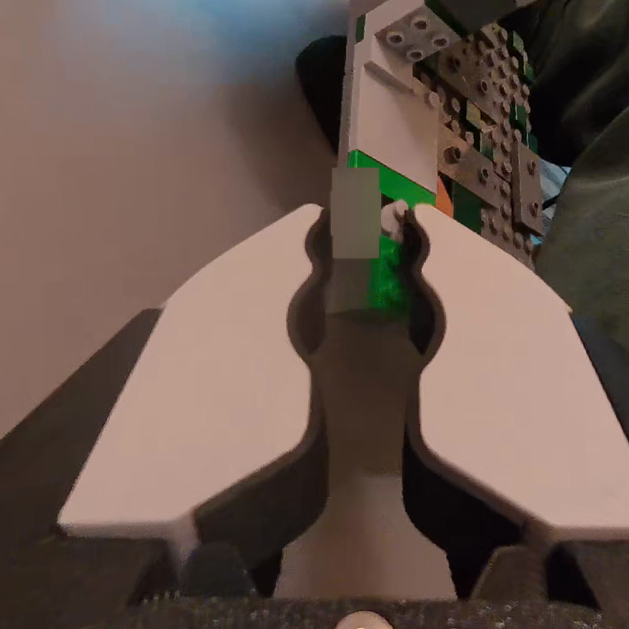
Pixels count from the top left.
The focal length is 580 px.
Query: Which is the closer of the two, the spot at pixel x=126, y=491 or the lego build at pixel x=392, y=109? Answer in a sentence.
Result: Between the spot at pixel x=126, y=491 and the lego build at pixel x=392, y=109, the one more in the foreground is the spot at pixel x=126, y=491.
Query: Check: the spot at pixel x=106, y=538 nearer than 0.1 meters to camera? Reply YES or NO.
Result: YES.
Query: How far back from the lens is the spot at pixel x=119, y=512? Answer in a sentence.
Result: The camera's distance to the spot at pixel x=119, y=512 comes out to 0.069 meters.
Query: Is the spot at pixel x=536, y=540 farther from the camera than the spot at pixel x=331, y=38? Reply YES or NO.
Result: NO.
